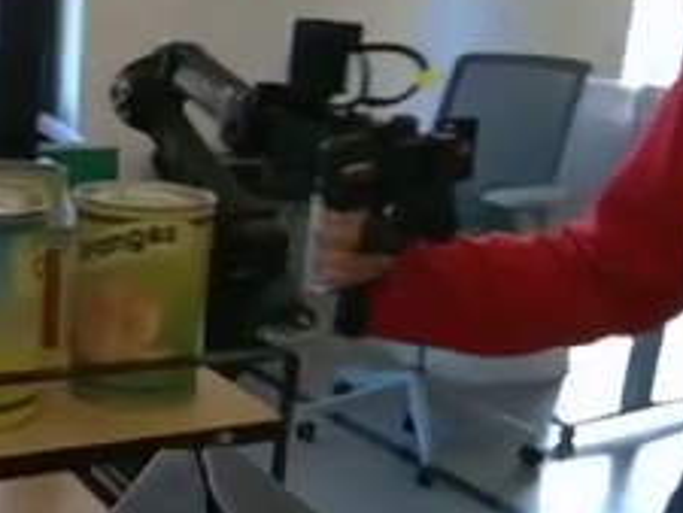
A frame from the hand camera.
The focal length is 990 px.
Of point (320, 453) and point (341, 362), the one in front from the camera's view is point (320, 453).
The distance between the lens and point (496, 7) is 3.49 m.
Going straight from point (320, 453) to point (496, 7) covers 1.64 m.
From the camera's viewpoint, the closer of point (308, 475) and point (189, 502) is point (189, 502).
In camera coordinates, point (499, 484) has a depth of 2.68 m.
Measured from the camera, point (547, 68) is 2.72 m away.
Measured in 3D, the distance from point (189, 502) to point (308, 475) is 2.57 m.
